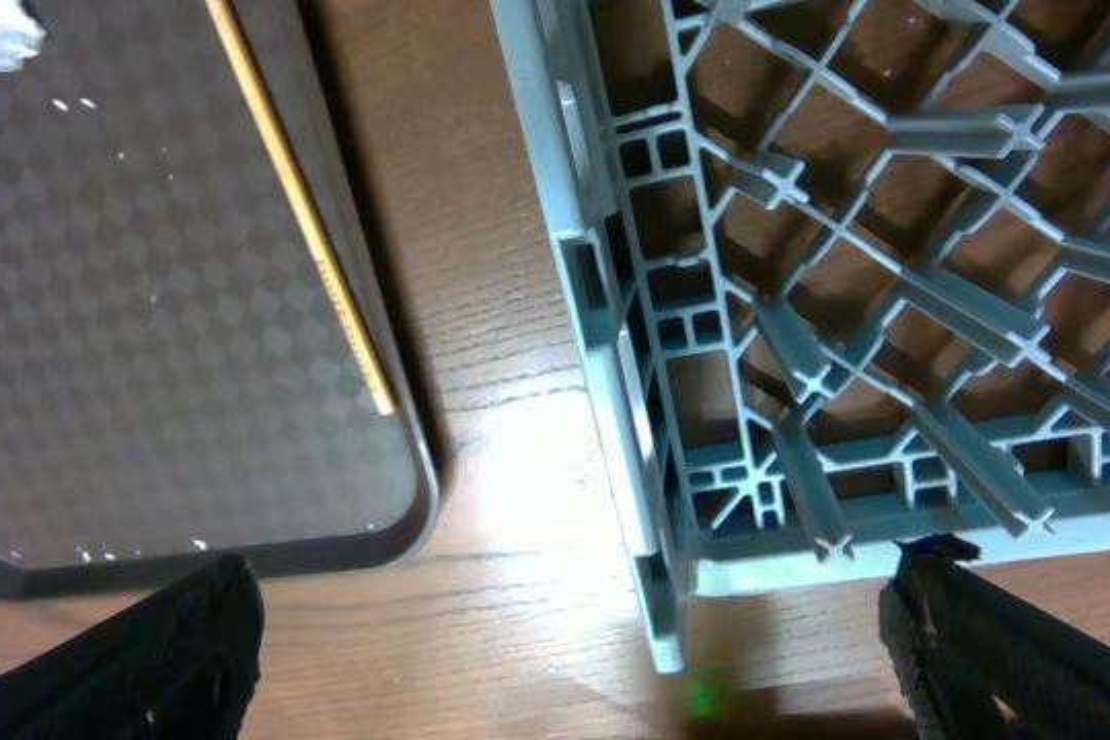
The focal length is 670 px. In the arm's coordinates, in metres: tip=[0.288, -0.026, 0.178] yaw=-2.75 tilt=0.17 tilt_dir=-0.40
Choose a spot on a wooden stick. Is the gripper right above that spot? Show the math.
Wooden stick: at (346, 309)
Going straight down, the gripper lands at: (603, 397)
Offset right in the picture ≈ -0.118 m
Offset up in the picture ≈ -0.001 m
Picture right, in the arm's axes = (cos(yaw), sin(yaw)) = (cos(-2.75), sin(-2.75)) = (-0.924, -0.382)
Picture up, in the arm's axes = (-sin(yaw), cos(yaw)) = (0.382, -0.924)
Move = offset right * picture right + offset up * picture up = -0.118 * (-0.924, -0.382) + (-0.001) * (0.382, -0.924) = (0.109, 0.046) m
New position = tip + move = (0.288, -0.026) + (0.109, 0.046) = (0.397, 0.020) m
Length of the move = sqrt(0.109^2 + 0.046^2) = 0.118 m
Lined up (within 0.02 m)? 0.118 >= 0.02, so no
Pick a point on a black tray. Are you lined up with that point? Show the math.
Black tray: at (149, 430)
Going straight down, the gripper lands at: (603, 397)
Offset right in the picture ≈ -0.229 m
Offset up in the picture ≈ -0.067 m
Picture right, in the arm's axes = (cos(yaw), sin(yaw)) = (cos(-2.75), sin(-2.75)) = (-0.924, -0.382)
Picture up, in the arm's axes = (-sin(yaw), cos(yaw)) = (0.382, -0.924)
Move = offset right * picture right + offset up * picture up = -0.229 * (-0.924, -0.382) + (-0.067) * (0.382, -0.924) = (0.186, 0.149) m
New position = tip + move = (0.288, -0.026) + (0.186, 0.149) = (0.474, 0.123) m
Length of the move = sqrt(0.186^2 + 0.149^2) = 0.238 m
Lined up (within 0.02 m)? 0.238 >= 0.02, so no
